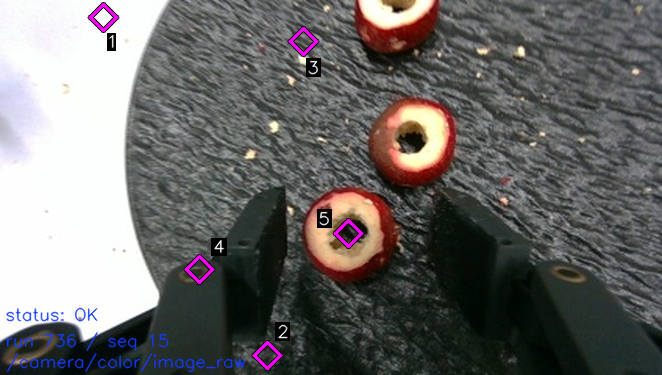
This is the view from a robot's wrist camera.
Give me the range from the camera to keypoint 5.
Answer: Around 11.4 cm
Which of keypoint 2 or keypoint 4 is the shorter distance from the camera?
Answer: Keypoint 4
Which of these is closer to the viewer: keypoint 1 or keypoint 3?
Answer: Keypoint 3
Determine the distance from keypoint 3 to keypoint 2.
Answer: Around 11.9 cm
